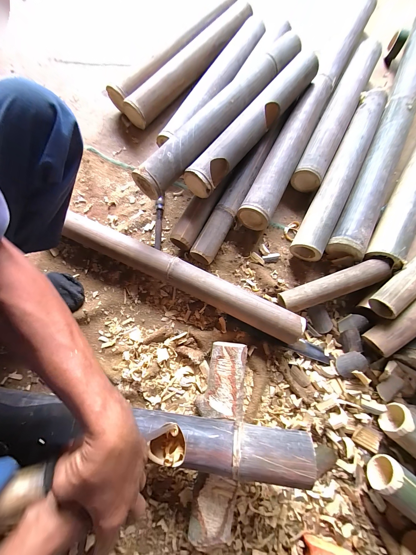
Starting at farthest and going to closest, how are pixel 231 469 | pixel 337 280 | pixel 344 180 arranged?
pixel 344 180, pixel 337 280, pixel 231 469

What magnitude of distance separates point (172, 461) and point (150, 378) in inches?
6.11

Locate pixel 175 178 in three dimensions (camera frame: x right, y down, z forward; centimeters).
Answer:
(-7.2, -21.8, 47.7)

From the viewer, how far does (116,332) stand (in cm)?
50.6

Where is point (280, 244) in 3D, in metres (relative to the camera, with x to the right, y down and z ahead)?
(0.187, -0.085, 0.560)

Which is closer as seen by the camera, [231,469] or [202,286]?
[231,469]

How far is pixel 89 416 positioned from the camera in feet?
0.72

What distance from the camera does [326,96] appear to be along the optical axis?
59.8 cm

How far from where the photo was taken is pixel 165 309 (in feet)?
1.69

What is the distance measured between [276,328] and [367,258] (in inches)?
10.69

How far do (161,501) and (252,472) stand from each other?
22.7cm

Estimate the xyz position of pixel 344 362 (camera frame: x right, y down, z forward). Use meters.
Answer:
(0.296, 0.183, 0.467)

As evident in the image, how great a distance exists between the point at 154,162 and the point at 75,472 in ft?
1.59

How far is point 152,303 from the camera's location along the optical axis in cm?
52.2

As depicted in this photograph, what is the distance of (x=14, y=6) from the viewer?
93.7cm

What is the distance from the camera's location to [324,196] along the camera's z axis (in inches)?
20.58

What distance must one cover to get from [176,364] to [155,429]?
0.441 feet

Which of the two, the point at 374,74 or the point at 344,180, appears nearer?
the point at 344,180

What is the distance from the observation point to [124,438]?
0.23m

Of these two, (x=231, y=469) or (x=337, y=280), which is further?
(x=337, y=280)

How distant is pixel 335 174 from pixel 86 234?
62.4cm

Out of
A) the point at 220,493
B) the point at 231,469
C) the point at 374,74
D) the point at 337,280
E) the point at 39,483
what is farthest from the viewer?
the point at 374,74

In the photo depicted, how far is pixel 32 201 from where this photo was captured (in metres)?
0.34
